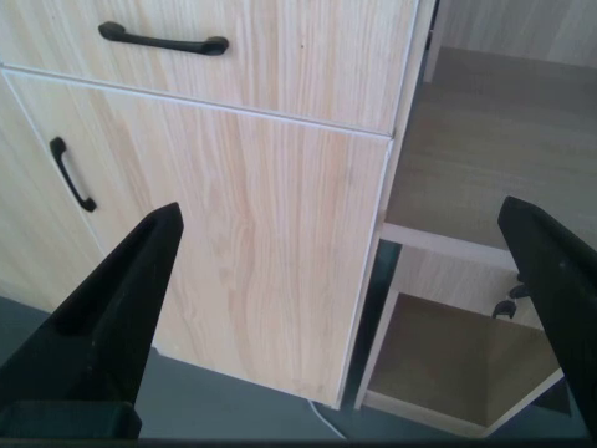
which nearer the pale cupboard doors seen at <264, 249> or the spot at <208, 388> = the pale cupboard doors seen at <264, 249>
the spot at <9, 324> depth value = 121.0 cm
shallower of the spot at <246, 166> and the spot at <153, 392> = the spot at <246, 166>
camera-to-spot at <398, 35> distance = 32.5 cm
